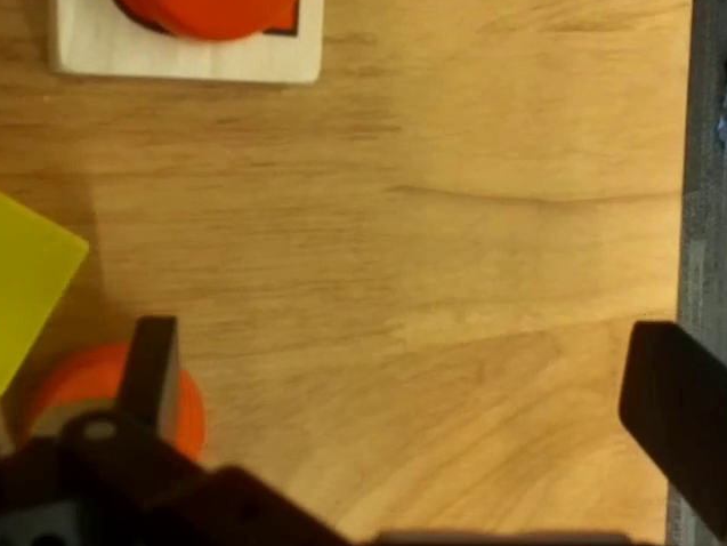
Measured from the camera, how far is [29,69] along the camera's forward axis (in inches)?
5.98

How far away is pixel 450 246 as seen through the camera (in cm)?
21.0

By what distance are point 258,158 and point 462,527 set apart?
11.4cm

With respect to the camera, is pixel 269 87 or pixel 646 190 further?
pixel 646 190

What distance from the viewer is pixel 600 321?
240mm

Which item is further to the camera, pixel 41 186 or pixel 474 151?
pixel 474 151

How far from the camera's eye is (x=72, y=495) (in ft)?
0.355

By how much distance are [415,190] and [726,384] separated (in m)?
0.084

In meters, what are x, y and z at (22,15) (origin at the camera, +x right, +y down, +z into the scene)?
(-0.064, -0.049, 0.149)

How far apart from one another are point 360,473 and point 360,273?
50 millimetres

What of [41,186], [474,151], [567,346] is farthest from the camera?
[567,346]

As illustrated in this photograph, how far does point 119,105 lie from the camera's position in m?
0.162

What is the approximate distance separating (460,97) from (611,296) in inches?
2.94

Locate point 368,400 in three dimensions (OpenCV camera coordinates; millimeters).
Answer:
(1, 31, 206)

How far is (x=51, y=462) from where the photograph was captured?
110mm

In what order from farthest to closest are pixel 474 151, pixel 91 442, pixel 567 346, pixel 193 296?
pixel 567 346 > pixel 474 151 > pixel 193 296 > pixel 91 442

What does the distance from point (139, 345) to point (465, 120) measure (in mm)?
103

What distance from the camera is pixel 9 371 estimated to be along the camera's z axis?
14.5 centimetres

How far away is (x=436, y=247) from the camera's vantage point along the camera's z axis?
208 mm

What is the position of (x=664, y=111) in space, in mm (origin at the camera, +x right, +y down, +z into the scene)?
(80, -44, 238)

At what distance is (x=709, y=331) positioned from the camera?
1642mm

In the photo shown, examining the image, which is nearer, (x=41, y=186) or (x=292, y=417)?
(x=41, y=186)
